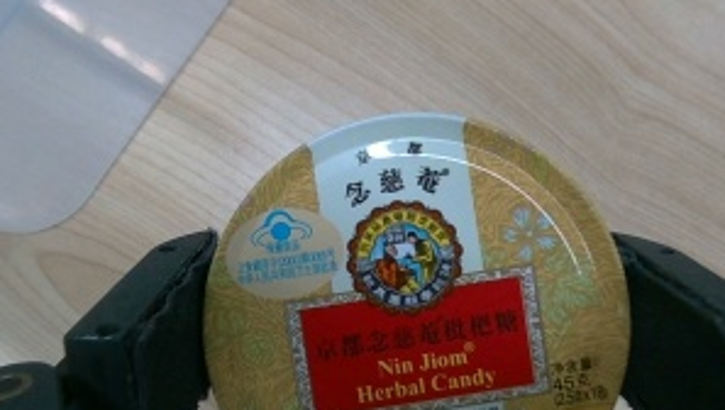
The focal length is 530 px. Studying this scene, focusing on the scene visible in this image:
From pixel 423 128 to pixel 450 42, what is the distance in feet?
0.50

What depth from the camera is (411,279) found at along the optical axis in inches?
3.01

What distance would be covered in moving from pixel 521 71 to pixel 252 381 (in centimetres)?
18.2

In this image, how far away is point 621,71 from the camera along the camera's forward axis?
222 millimetres

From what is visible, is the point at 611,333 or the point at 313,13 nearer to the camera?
the point at 611,333

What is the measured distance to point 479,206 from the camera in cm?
7.7

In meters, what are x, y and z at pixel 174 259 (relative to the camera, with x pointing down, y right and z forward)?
(0.009, -0.030, 0.084)

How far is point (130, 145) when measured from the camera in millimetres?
202

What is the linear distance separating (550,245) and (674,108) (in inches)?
7.16

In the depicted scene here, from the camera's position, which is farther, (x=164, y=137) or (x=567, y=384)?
(x=164, y=137)

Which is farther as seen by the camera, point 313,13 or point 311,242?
point 313,13

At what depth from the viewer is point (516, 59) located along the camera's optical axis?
0.22m

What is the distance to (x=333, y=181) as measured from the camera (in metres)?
0.08

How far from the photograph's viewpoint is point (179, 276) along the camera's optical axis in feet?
0.26

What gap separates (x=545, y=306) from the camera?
77 mm

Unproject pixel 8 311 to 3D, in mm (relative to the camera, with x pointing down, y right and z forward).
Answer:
(38, -127, 188)

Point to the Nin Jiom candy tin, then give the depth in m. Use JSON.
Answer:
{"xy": [418, 325], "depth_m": 0.076}

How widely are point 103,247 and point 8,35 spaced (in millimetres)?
92
